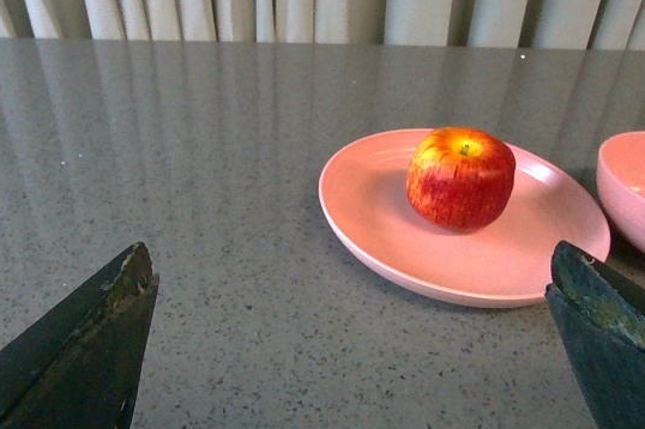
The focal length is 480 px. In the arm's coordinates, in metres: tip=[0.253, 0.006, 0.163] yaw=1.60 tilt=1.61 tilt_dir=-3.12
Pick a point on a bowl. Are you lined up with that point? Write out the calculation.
Bowl: at (639, 171)
Where the gripper would land if it went straight down: below the image
Error right in the image ≈ 0.259 m
Error up in the image ≈ 0.234 m
Image right, in the arm's axes = (cos(yaw), sin(yaw)) = (cos(1.60), sin(1.60)) = (-0.029, 1.000)
Image up, in the arm's axes = (-sin(yaw), cos(yaw)) = (-1.000, -0.029)
Move = error right * image right + error up * image up = 0.259 * (-0.029, 1.000) + 0.234 * (-1.000, -0.029) = (-0.242, 0.252) m
New position = tip + move = (0.253, 0.006) + (-0.242, 0.252) = (0.011, 0.258) m
Distance to move = sqrt((-0.242)^2 + 0.252^2) = 0.349 m
Lined up (within 0.02 m)? 0.349 >= 0.02, so no
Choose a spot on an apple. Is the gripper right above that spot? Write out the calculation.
Apple: at (460, 174)
Where the gripper would land if it went straight down: below the image
Error right in the image ≈ 0.098 m
Error up in the image ≈ 0.178 m
Image right, in the arm's axes = (cos(yaw), sin(yaw)) = (cos(1.60), sin(1.60)) = (-0.029, 1.000)
Image up, in the arm's axes = (-sin(yaw), cos(yaw)) = (-1.000, -0.029)
Move = error right * image right + error up * image up = 0.098 * (-0.029, 1.000) + 0.178 * (-1.000, -0.029) = (-0.181, 0.093) m
New position = tip + move = (0.253, 0.006) + (-0.181, 0.093) = (0.072, 0.099) m
Distance to move = sqrt((-0.181)^2 + 0.093^2) = 0.203 m
Lined up (within 0.02 m)? 0.203 >= 0.02, so no
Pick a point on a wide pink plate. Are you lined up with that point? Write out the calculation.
Wide pink plate: at (495, 266)
Where the gripper would land if it went straight down: below the image
Error right in the image ≈ 0.125 m
Error up in the image ≈ 0.157 m
Image right, in the arm's axes = (cos(yaw), sin(yaw)) = (cos(1.60), sin(1.60)) = (-0.029, 1.000)
Image up, in the arm's axes = (-sin(yaw), cos(yaw)) = (-1.000, -0.029)
Move = error right * image right + error up * image up = 0.125 * (-0.029, 1.000) + 0.157 * (-1.000, -0.029) = (-0.161, 0.120) m
New position = tip + move = (0.253, 0.006) + (-0.161, 0.120) = (0.092, 0.126) m
Distance to move = sqrt((-0.161)^2 + 0.120^2) = 0.201 m
Lined up (within 0.02 m)? 0.201 >= 0.02, so no
